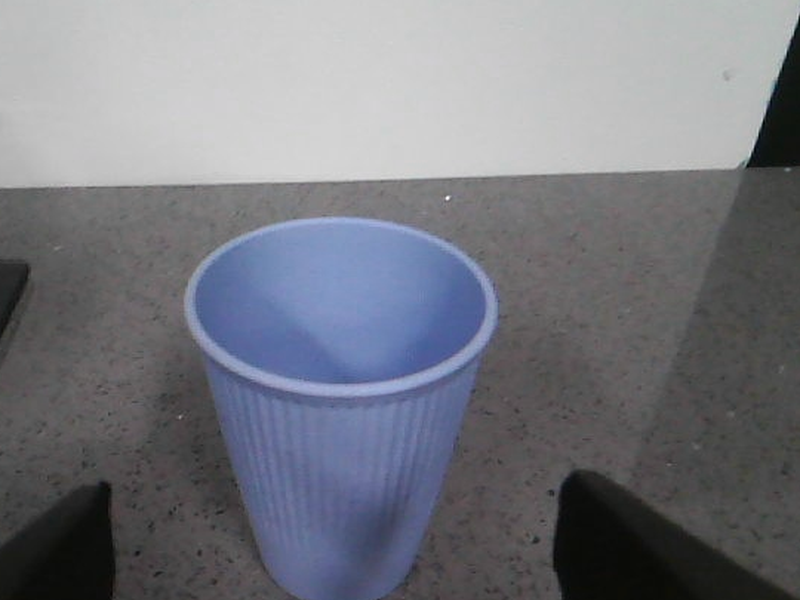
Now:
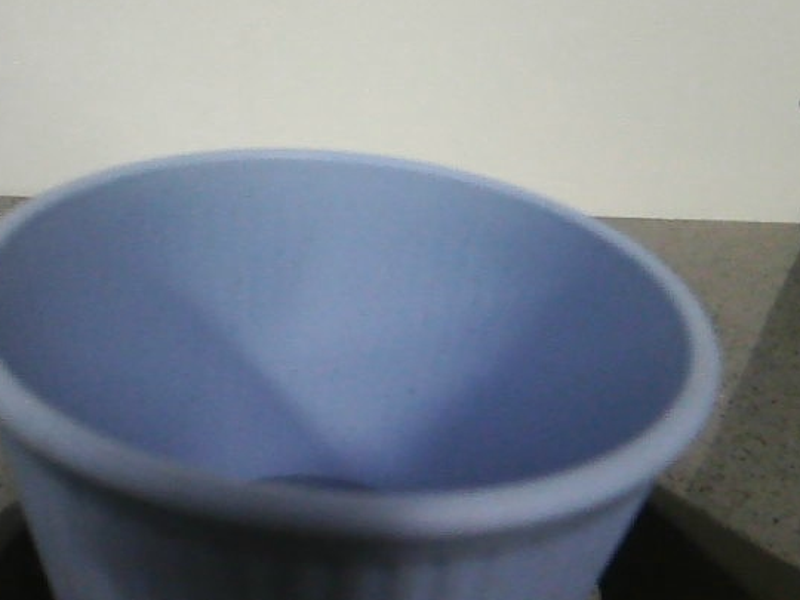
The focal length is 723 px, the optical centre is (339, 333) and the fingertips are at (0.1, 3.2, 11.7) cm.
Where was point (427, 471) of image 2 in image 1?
[382, 373]
